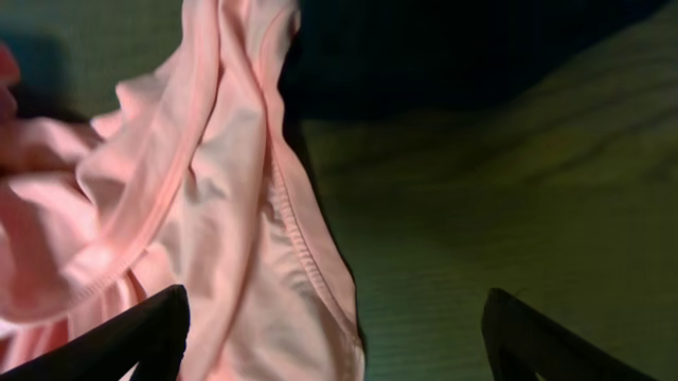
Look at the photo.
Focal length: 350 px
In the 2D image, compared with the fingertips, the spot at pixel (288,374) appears lower.
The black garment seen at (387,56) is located 13.7 centimeters from the end effector's fingertips.
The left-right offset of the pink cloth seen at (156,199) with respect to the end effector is 9.8 centimeters left.
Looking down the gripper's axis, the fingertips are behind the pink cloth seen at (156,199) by 9.3 centimeters.
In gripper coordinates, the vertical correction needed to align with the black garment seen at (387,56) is 5.9 centimeters up.
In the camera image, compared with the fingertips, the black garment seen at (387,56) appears higher.
